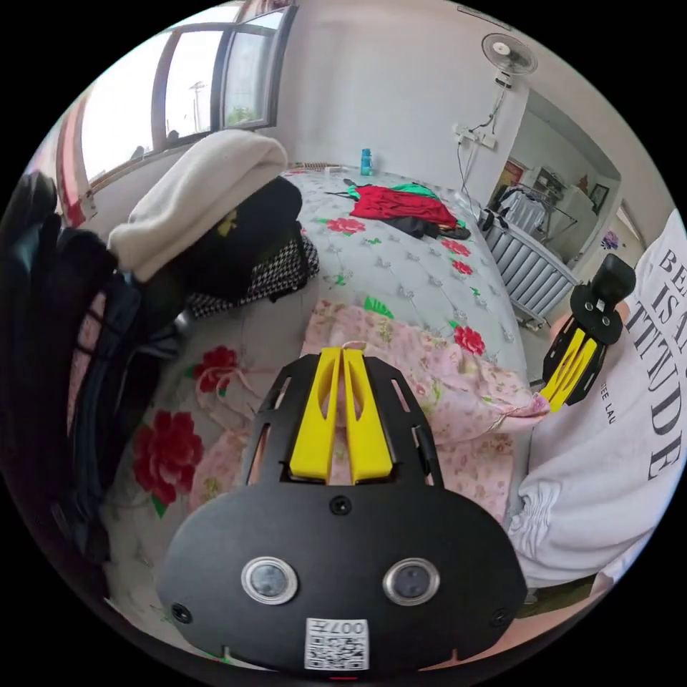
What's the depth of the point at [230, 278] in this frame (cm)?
27.8 cm
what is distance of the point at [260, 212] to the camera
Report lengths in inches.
9.7 in
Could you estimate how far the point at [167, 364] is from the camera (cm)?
26.0 cm
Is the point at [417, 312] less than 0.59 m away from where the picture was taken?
Yes
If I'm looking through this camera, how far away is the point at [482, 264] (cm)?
57.2 cm
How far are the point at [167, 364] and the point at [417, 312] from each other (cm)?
46.7 cm
